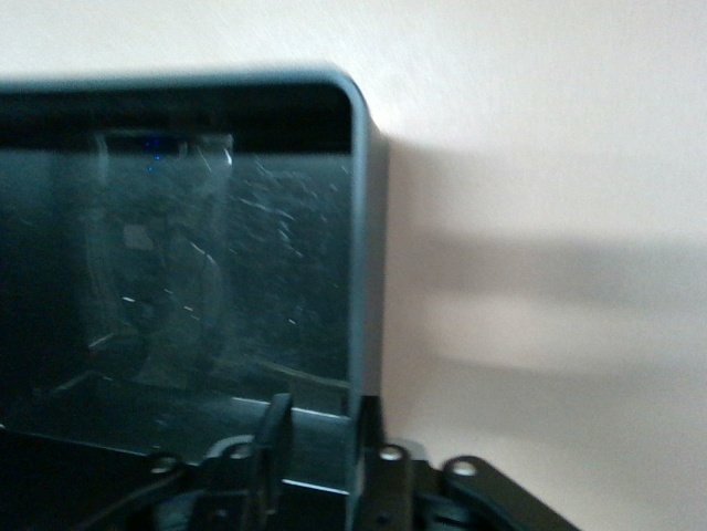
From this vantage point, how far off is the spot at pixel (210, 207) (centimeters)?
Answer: 24.0 cm
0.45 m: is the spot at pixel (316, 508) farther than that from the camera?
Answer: no
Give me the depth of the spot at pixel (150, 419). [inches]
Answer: 11.0 in
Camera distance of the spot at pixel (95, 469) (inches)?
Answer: 10.7 in
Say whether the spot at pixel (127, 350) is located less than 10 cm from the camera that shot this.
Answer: no
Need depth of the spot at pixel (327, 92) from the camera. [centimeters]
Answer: 14.0 cm
